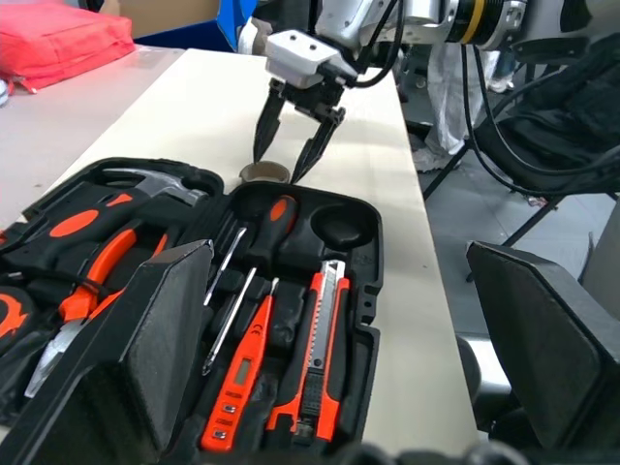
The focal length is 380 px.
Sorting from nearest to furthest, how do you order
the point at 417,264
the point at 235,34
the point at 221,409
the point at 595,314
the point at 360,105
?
the point at 595,314 → the point at 221,409 → the point at 417,264 → the point at 360,105 → the point at 235,34

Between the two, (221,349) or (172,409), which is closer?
(172,409)

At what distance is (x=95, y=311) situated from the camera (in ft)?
0.804

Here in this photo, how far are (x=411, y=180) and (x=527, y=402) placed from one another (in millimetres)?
358

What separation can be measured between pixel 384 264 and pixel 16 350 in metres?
0.245

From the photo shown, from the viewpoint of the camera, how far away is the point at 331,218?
1.132 feet

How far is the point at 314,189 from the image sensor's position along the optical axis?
35.9 cm

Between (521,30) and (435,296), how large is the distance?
227 millimetres

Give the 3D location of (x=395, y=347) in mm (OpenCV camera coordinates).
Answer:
(59, 76, 257)

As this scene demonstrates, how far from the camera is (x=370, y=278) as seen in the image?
29.2cm

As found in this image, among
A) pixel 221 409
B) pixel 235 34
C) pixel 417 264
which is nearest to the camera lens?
pixel 221 409

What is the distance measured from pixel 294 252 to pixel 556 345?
0.800ft

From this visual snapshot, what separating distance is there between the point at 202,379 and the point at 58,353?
0.086 m

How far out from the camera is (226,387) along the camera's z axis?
0.221 metres

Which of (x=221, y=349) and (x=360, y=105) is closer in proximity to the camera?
(x=221, y=349)

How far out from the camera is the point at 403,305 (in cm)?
28.4

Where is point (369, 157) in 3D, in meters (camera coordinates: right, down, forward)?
(0.072, -0.090, 0.446)

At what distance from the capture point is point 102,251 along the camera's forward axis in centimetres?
28.1

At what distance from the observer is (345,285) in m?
0.286

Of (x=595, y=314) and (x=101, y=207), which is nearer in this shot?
(x=595, y=314)

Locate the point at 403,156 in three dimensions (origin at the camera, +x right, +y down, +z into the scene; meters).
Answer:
(0.114, -0.093, 0.454)

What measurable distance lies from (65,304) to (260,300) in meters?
0.125

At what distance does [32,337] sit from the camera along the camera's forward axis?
23.1 centimetres
